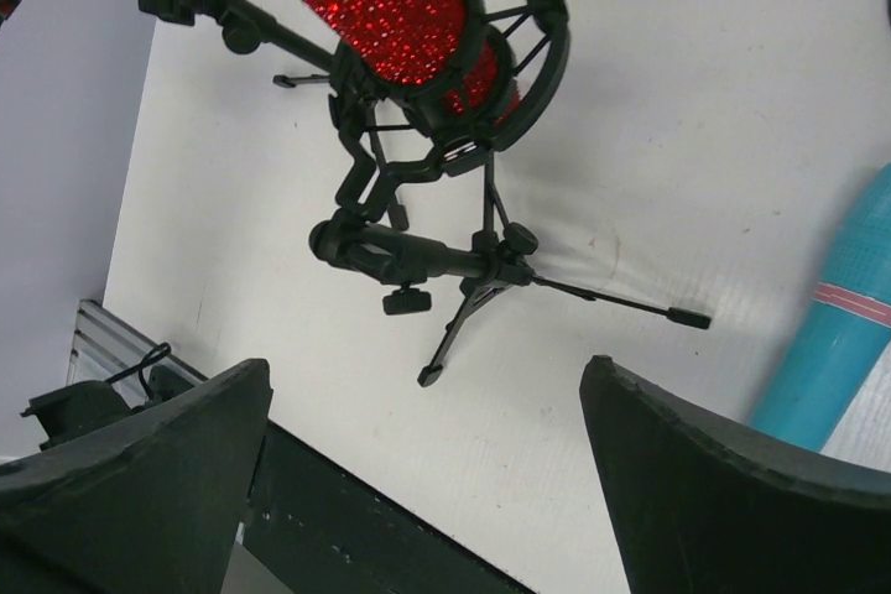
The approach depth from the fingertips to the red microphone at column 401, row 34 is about 4 inches.
